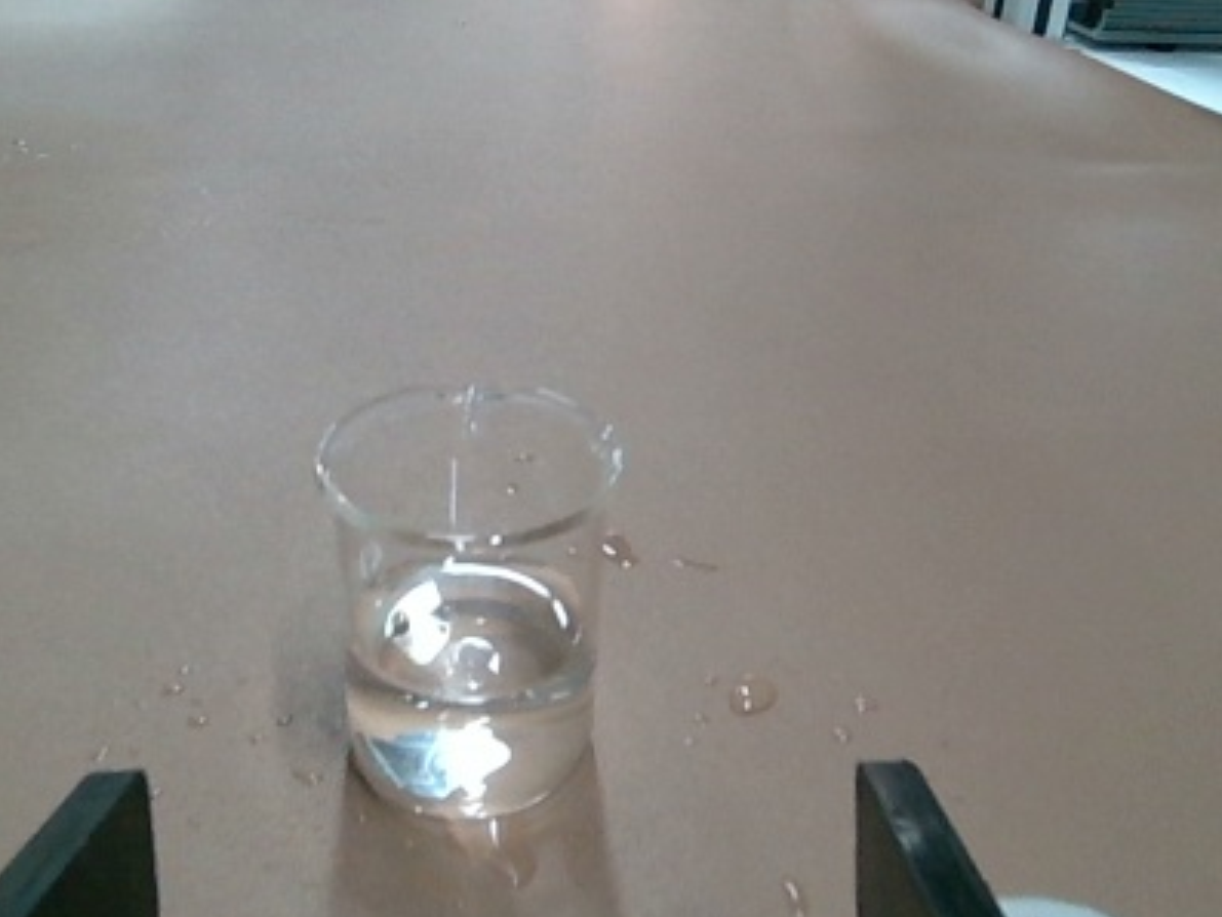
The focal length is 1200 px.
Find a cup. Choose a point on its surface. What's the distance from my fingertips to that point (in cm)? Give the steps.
Where the fingertips would meet: at (510, 780), depth ≈ 16.4 cm
Cup: at (429, 564), depth ≈ 22.9 cm
Forward = object depth - fingertip depth = 22.9 - 16.4 = 6.5 cm
Right of the fingertips ≈ -2.0 cm
Down from the fingertips ≈ -1.8 cm
Total distance = √(forward² + right² + down²) = √(6.5² + (-2.0)² + (-1.8)²) = 7.0 cm
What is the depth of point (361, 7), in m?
0.804
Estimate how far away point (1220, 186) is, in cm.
53.5
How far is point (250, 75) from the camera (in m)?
0.634
